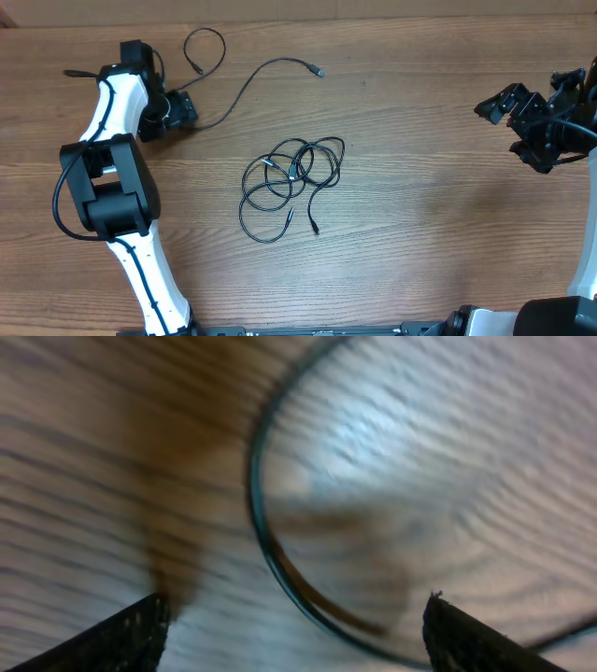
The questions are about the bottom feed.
camera range to the surface at (217,448) (millimetres):
85
lens-to-surface at (102,480) distance (millimetres):
85
range to the surface at (113,459) (millimetres):
83
depth reading for the surface at (104,496) (millimetres):
86
distance camera to the surface at (466,563) (millimetres):
106
the surface at (301,563) camera distance (millimetres):
100
